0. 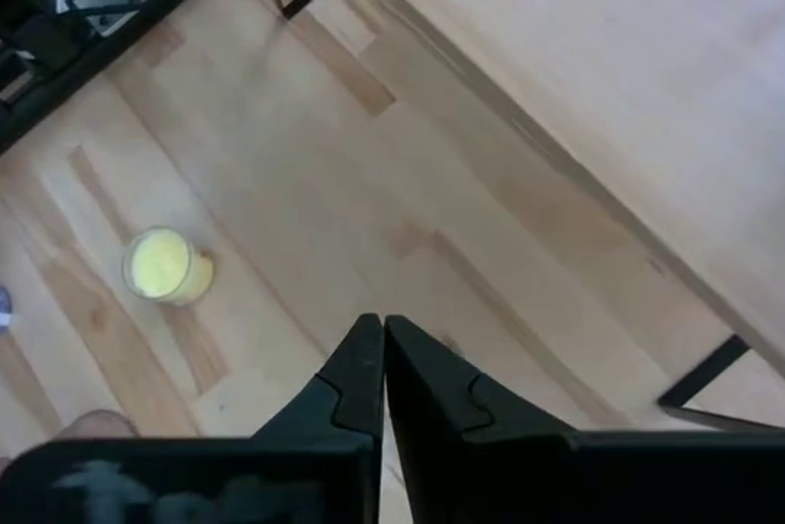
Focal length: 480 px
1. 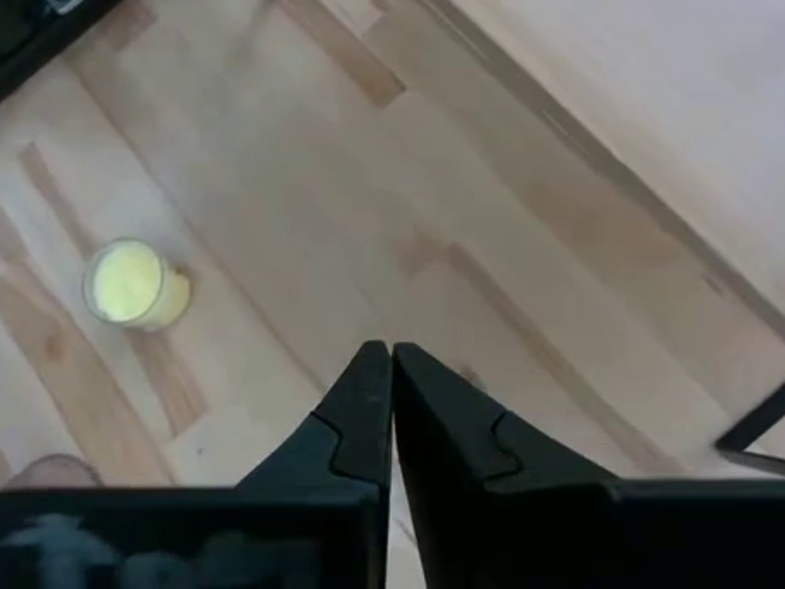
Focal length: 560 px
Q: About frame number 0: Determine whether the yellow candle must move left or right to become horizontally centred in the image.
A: right
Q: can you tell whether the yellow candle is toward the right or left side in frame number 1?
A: left
